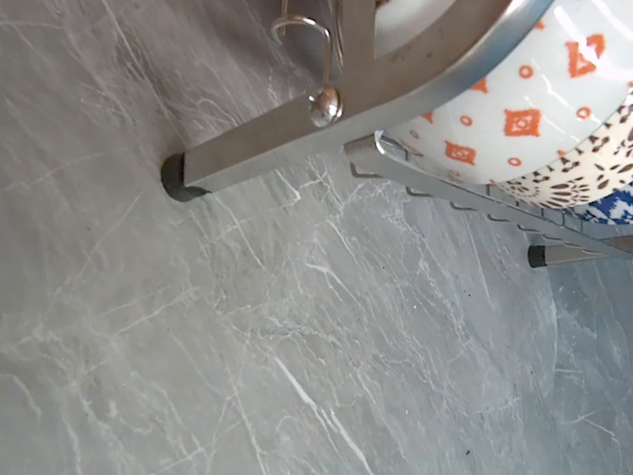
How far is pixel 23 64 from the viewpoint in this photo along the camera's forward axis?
17.2 cm

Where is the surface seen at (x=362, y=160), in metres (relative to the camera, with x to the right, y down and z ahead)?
(0.013, -0.020, 0.159)

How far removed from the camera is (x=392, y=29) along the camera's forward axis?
0.15 meters

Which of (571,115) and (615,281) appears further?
(615,281)

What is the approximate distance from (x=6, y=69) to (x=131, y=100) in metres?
0.04

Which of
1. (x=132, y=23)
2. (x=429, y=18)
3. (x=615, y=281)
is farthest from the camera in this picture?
(x=615, y=281)

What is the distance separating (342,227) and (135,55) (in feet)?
0.39

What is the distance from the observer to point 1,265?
0.535 ft

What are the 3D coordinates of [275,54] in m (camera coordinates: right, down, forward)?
(-0.017, -0.075, 0.248)

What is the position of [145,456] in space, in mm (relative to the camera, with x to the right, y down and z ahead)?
(-56, 68, 188)

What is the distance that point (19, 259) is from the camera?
0.546ft

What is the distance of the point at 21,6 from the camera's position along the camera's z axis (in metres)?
0.17

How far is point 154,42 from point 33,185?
0.07 metres

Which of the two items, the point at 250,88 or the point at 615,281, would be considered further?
the point at 615,281

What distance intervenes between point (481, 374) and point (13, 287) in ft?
0.92

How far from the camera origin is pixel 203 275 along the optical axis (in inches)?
8.32

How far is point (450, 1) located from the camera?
0.476 feet

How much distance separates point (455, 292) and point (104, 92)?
9.04 inches

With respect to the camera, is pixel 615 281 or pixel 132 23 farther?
pixel 615 281

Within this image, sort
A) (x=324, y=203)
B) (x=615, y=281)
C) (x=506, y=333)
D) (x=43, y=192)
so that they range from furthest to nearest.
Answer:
1. (x=615, y=281)
2. (x=506, y=333)
3. (x=324, y=203)
4. (x=43, y=192)

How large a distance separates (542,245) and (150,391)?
1.059 feet

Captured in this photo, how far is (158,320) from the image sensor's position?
19.6cm

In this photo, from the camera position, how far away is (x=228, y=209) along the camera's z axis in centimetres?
22.2
